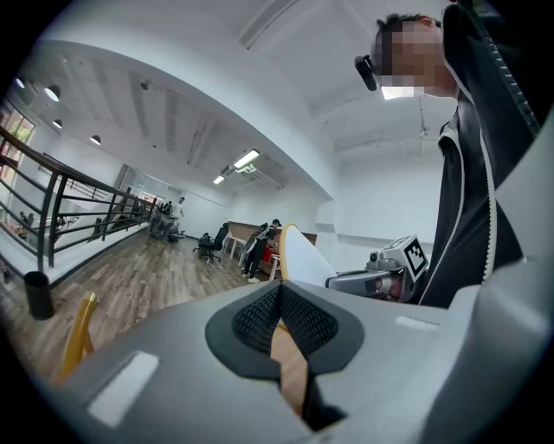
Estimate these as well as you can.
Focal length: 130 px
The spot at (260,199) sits 4.84 m from the camera.
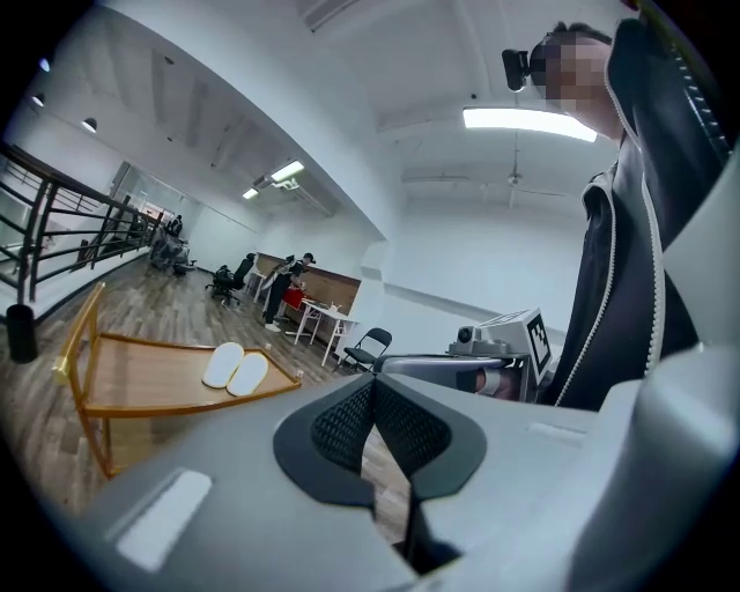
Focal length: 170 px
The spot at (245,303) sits 3.69 m from the camera.
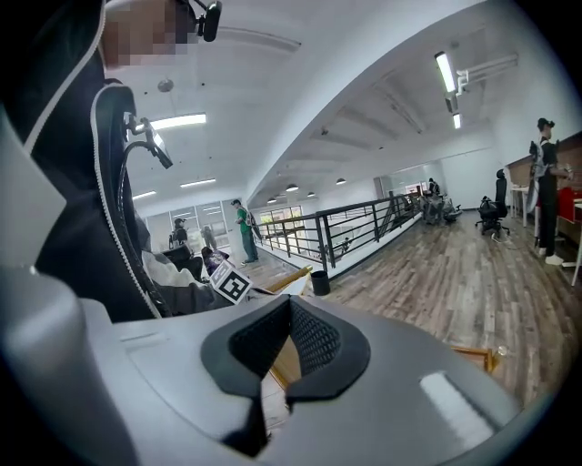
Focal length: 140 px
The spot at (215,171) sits 5.01 m from the camera.
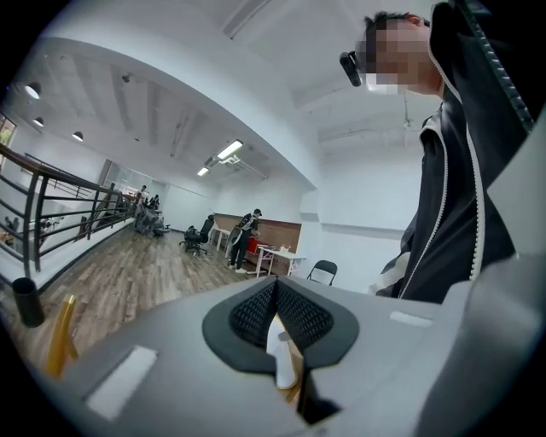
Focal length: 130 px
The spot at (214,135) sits 3.25 m from the camera.
